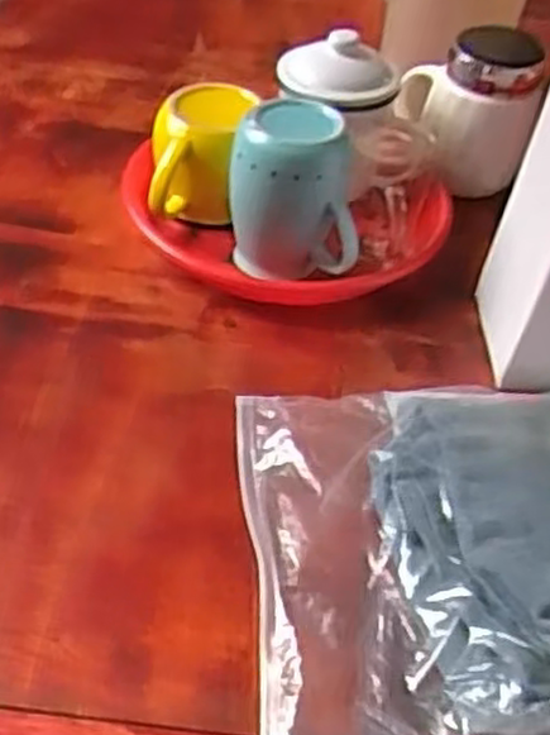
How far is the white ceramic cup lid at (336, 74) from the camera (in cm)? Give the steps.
Opposite edges: (281, 54), (398, 89)
Physical span ≈ 9.2 cm
Span in pixels = √((398 - 281)² + (89 - 54)²) = 122 px
Focal length ≈ 900 px
Distance from the camera = focal length × physical span / span in pixels = 900 × 9.2 / 122 = 67.9 cm
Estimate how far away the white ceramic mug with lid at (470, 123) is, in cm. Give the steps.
Opposite edges: (471, 27), (471, 199)
Physical span ≈ 14.1 cm
Span in pixels = 199 - 27 = 172 px
Distance from the camera = focal length × physical span / span in pixels = 900 × 14.1 / 172 = 73.8 cm
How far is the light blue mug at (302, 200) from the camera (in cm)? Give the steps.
Opposite edges: (294, 98), (294, 280)
Physical span ≈ 13.3 cm
Span in pixels = 280 - 98 = 182 px
Distance from the camera = focal length × physical span / span in pixels = 900 × 13.3 / 182 = 65.8 cm
